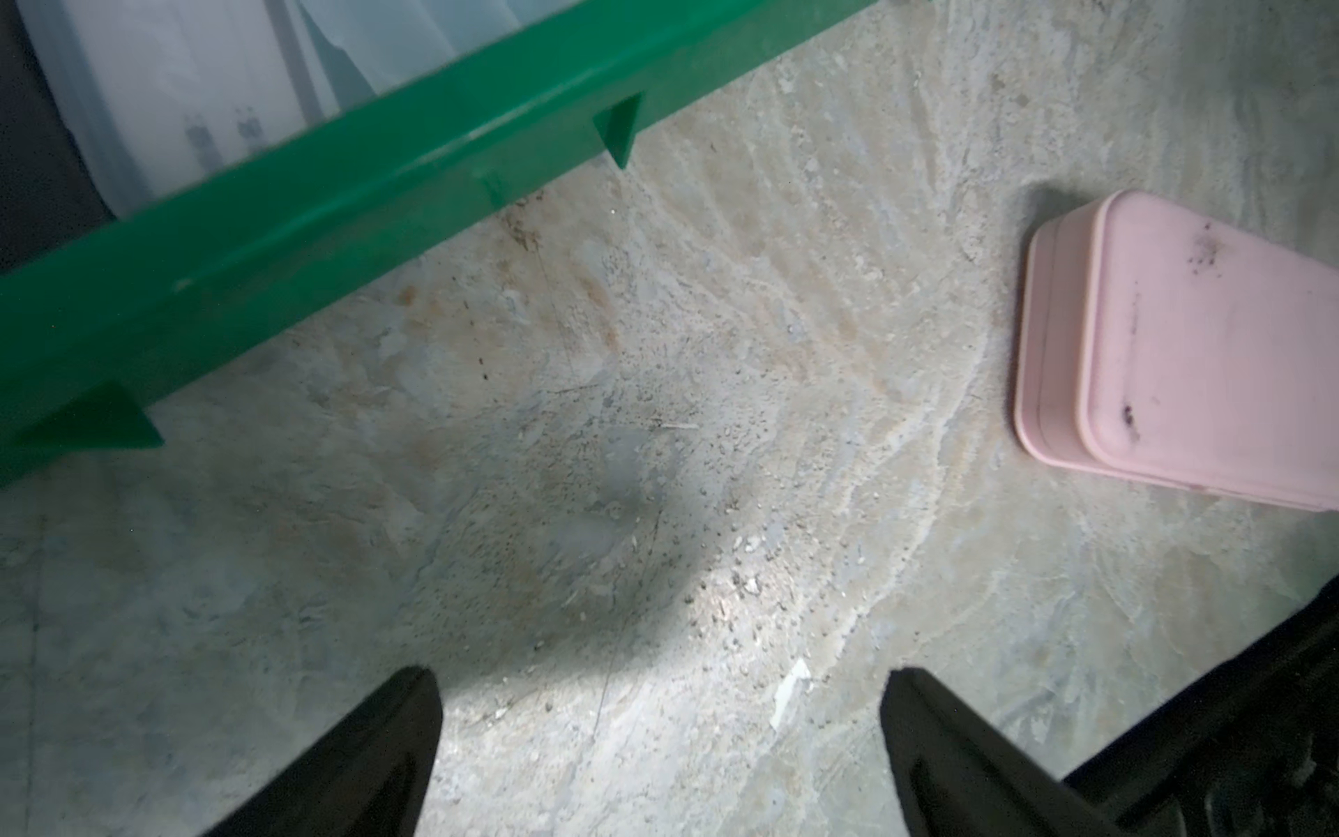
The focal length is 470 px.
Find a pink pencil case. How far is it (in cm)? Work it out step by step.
Pixel: (1178, 344)
Endpoints: (1166, 485), (1210, 219)
Size in the image = sqrt((1210 - 1166)^2 + (485 - 219)^2) = 270 px
Physical size: about 8.8 cm
Distance from the camera = focal length * physical size / size in the image = 470 * 8.8 / 270 = 15.3 cm
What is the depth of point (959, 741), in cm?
7.2
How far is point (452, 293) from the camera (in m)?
0.133
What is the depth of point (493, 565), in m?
0.134
